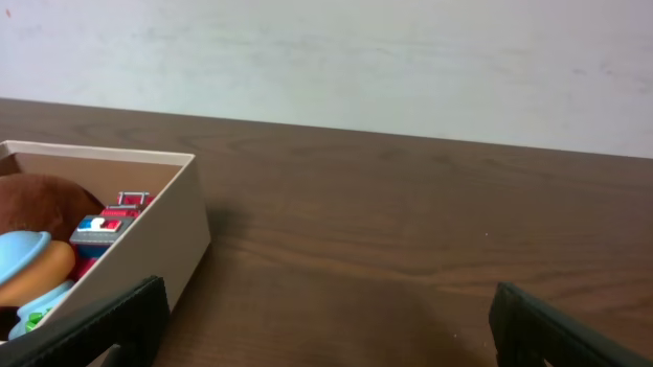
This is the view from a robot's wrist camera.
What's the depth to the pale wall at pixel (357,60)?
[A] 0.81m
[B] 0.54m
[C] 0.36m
[B] 0.54m
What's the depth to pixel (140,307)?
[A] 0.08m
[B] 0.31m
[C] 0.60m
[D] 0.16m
[A] 0.08m
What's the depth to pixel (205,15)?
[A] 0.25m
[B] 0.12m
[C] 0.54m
[C] 0.54m
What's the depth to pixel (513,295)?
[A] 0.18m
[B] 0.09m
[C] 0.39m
[B] 0.09m
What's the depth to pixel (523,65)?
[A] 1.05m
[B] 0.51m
[B] 0.51m
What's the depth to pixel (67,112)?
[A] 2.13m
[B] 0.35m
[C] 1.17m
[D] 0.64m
[D] 0.64m
